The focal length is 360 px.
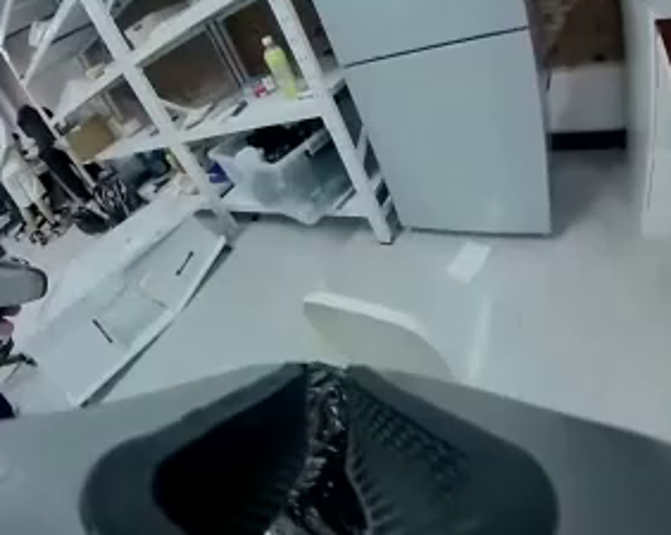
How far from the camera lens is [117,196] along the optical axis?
224.9 cm

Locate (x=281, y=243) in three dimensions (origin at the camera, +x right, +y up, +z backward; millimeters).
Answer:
(-254, 110, -1697)

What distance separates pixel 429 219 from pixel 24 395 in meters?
2.281

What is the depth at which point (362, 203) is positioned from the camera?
4.233 ft

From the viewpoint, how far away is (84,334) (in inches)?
51.63

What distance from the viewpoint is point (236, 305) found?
4.953 ft

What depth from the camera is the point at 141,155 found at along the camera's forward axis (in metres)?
2.670

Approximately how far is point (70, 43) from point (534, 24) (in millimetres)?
2995

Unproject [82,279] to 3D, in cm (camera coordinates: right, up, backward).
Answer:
(-109.3, -9.1, -137.6)

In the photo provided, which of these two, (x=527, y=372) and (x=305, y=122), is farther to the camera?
(x=305, y=122)

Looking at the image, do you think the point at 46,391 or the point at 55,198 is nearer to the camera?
the point at 46,391

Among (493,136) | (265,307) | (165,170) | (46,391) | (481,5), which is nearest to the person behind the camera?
(481,5)

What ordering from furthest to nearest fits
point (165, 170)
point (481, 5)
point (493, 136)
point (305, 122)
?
point (165, 170) > point (305, 122) > point (493, 136) > point (481, 5)

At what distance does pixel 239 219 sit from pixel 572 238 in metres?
1.650

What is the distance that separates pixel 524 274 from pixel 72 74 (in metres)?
4.027

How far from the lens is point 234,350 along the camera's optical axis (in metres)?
1.338

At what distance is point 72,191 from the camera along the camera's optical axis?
337.0 centimetres

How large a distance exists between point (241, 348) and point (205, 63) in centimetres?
169.4

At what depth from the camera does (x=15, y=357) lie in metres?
1.679

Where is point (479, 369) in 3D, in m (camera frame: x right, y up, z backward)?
(0.379, -0.279, -0.932)

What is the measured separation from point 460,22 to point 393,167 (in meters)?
0.522

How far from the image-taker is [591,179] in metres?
1.167

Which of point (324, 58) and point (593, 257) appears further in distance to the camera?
point (324, 58)
